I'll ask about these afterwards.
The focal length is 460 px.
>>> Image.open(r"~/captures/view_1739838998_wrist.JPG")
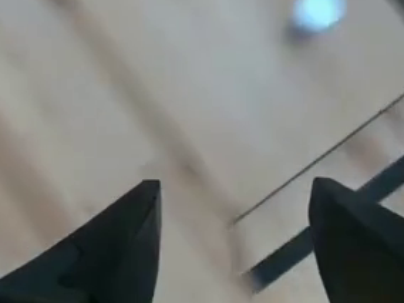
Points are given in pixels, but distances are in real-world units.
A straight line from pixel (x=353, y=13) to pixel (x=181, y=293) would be 10.6 in long.
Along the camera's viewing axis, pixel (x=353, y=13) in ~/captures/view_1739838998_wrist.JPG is 13.6 in out.
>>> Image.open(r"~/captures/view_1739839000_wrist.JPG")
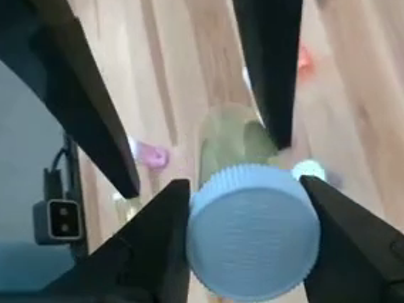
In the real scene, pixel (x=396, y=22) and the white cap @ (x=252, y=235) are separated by 14.5 in, point to point.
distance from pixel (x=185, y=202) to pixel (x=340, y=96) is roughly 13.7 in
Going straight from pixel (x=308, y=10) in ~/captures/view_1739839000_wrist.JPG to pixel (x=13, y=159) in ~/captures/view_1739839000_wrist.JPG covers 66.3 in.
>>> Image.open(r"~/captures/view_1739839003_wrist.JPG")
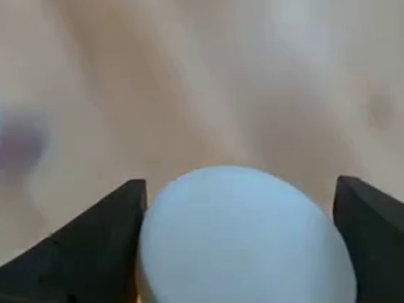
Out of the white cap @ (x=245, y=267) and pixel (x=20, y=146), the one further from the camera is pixel (x=20, y=146).
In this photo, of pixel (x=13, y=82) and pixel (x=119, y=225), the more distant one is pixel (x=13, y=82).
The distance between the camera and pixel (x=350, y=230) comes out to 3.8 in.
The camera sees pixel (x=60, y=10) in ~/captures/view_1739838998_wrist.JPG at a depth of 15.3 in.
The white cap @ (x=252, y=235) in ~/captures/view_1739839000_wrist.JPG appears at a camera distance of 3.5 in.
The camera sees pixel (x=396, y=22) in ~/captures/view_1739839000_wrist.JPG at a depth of 15.6 in.
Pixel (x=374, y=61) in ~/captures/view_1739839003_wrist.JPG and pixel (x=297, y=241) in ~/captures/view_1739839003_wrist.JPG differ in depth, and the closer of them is pixel (x=297, y=241) in ~/captures/view_1739839003_wrist.JPG.
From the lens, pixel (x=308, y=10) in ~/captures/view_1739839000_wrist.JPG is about 17.3 in away.
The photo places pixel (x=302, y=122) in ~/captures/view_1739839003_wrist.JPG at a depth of 7.5 in.
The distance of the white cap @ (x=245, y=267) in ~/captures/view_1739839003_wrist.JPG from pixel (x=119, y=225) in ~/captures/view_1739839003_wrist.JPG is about 1.1 in.
